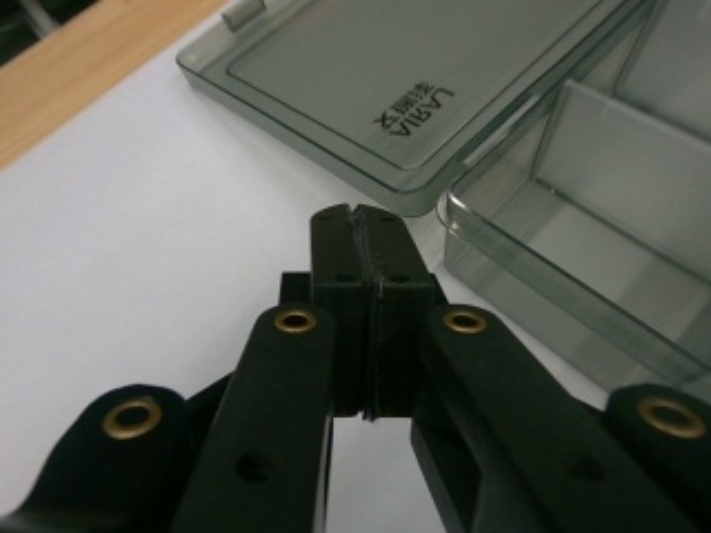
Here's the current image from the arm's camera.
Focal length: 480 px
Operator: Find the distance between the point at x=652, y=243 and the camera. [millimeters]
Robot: 151
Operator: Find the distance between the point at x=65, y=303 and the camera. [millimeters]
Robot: 163
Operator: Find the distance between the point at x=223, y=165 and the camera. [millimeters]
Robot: 186
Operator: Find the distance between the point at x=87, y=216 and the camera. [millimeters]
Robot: 180
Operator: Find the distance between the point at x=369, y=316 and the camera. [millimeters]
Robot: 88
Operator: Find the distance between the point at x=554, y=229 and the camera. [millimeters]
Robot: 160
